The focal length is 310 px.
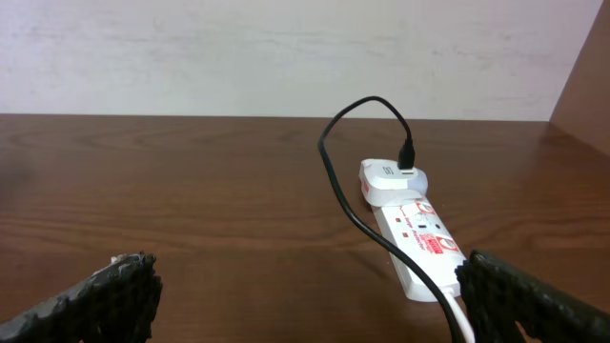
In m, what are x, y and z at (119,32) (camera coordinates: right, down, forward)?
(-0.306, -0.230, 0.514)

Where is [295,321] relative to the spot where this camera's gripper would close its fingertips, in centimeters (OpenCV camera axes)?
(-0.5, 8.7, 15.3)

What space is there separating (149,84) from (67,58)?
13.6 centimetres

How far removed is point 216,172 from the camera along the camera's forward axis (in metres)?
0.431

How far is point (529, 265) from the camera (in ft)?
1.000

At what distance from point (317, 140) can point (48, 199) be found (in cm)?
37.6

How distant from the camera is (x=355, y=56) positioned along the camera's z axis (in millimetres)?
562

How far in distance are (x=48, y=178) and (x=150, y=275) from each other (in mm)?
441

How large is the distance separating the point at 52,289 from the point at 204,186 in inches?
7.20

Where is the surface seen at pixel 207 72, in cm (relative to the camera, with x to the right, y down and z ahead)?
(-17.2, -17.6, 56.0)

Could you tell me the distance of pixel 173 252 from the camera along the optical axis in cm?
30.7

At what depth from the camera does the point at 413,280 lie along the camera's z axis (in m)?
0.264

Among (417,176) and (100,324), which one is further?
(417,176)

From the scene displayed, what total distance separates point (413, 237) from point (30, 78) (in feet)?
2.229

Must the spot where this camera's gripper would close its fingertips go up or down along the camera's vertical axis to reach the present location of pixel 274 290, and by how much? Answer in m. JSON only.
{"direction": "down", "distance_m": 0.071}

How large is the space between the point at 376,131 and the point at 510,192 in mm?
226

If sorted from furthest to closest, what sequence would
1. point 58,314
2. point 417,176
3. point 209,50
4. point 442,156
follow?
1. point 209,50
2. point 442,156
3. point 417,176
4. point 58,314

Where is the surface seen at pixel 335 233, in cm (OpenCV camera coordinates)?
(3.6, 6.9, 33.3)

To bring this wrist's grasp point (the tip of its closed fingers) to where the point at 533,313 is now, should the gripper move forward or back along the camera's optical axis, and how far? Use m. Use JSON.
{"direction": "back", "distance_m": 0.027}

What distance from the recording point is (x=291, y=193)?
392 mm

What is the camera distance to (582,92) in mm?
574

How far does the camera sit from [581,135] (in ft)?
1.860

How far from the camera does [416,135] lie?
54.2 cm

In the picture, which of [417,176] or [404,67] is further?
[404,67]

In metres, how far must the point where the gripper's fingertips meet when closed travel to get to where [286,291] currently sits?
0.191

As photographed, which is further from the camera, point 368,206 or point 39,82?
point 39,82

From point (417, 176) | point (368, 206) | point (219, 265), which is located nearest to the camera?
point (219, 265)
